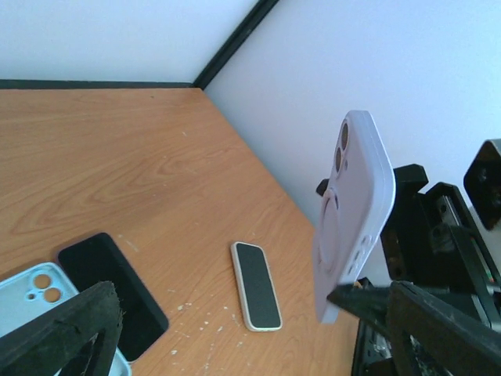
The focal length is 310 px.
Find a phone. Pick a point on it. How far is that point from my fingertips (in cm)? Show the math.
Where the fingertips would meet: pixel (252, 301), depth ≈ 9.5 cm
Phone: pixel (256, 290), depth ≈ 50.9 cm
Ahead = object depth - fingertip depth = 50.9 - 9.5 = 41.4 cm
Right of the fingertips ≈ 1.3 cm
Down from the fingertips ≈ 13.3 cm
Straight-line distance = √(ahead² + right² + down²) = √(41.4² + 1.3² + 13.3²) = 43.5 cm
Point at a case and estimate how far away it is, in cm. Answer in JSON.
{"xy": [358, 196], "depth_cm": 15.1}
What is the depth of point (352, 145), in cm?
16.5
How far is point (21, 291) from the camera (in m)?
0.29
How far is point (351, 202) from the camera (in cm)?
16.1
